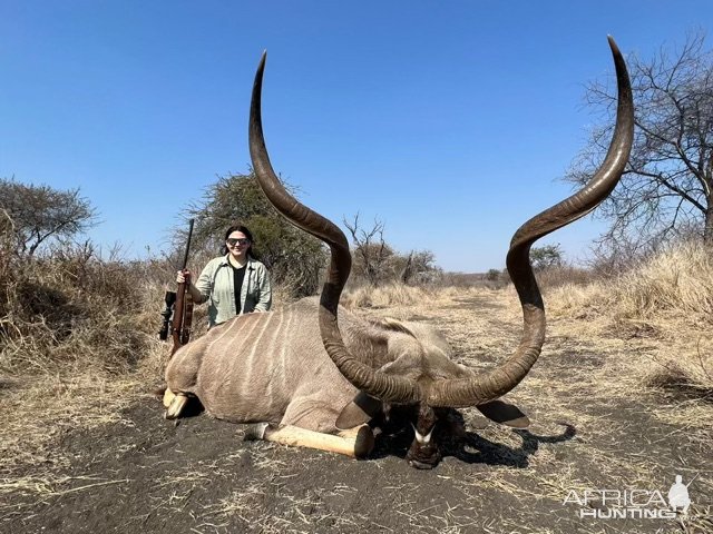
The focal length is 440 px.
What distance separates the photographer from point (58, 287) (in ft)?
20.5

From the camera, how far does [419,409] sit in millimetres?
2840

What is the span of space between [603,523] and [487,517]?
626 millimetres

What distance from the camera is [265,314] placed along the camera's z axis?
453cm

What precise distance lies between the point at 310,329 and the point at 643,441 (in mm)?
2863

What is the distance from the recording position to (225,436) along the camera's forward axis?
141 inches

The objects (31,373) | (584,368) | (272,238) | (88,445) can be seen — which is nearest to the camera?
(88,445)

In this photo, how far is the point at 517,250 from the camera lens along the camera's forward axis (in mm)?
2672

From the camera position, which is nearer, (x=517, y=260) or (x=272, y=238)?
(x=517, y=260)

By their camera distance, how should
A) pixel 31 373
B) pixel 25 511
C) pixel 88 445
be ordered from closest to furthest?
pixel 25 511
pixel 88 445
pixel 31 373

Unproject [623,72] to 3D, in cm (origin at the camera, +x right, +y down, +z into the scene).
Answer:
(143, -104, 236)

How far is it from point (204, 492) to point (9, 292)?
4451 mm

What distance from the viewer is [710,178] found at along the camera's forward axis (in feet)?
41.0

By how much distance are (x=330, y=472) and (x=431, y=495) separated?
0.68 metres

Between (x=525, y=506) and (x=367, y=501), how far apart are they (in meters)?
0.91

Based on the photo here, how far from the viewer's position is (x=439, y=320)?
11.7 meters

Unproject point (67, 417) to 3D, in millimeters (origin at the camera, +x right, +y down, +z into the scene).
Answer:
(-2519, 1315, 3836)

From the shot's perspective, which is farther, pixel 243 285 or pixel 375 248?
pixel 375 248

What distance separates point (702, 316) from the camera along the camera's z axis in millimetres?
6422

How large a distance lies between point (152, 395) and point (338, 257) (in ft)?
10.2

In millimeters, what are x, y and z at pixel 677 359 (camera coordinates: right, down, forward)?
(3433, 994, 4703)

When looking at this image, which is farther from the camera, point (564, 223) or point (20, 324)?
point (20, 324)

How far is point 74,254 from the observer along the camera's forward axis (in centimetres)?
696
